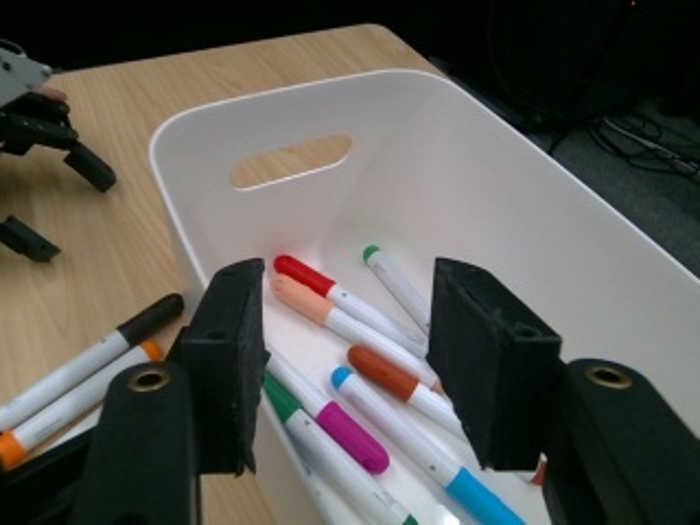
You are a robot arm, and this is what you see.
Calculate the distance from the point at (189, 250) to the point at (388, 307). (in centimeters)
20.0
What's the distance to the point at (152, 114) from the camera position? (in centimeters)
45.0
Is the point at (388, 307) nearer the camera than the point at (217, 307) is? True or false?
False.
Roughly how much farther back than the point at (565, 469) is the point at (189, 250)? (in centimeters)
10.1
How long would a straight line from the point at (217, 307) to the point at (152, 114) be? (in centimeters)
43.5
